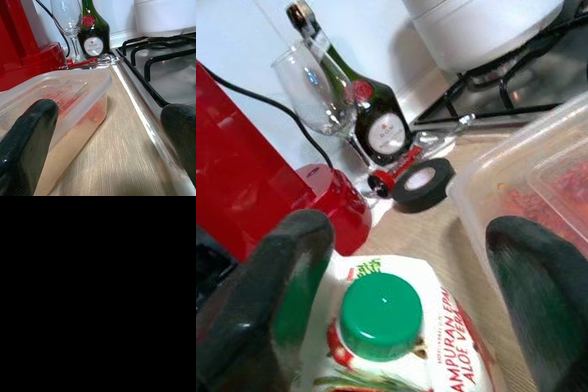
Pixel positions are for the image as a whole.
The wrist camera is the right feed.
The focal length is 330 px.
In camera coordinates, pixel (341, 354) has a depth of 4 inches.
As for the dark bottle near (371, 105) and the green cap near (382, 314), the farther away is the dark bottle.
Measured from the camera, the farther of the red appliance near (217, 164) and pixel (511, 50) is pixel (511, 50).
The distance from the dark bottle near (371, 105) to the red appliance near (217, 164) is 9 inches.
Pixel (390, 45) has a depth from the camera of 23 inches.
